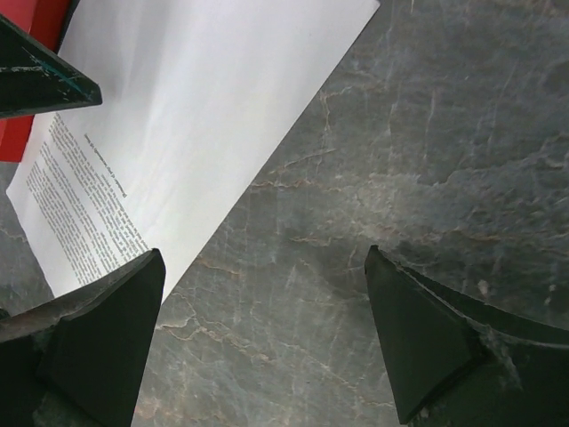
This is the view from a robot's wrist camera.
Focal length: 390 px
1. Distance from camera: which is greater, the spot at (x=341, y=371) or the spot at (x=189, y=230)?
the spot at (x=189, y=230)
2. Distance from camera: which is greater, the spot at (x=122, y=106) or the spot at (x=11, y=31)?
the spot at (x=122, y=106)
3. Distance from camera: which is greater, the spot at (x=244, y=157) or the spot at (x=500, y=220)?
the spot at (x=244, y=157)
4. what is distance of the spot at (x=315, y=91) to the camera
177 mm
5. What distance separates the spot at (x=122, y=106) from the spot at (x=189, y=230)?
103 mm
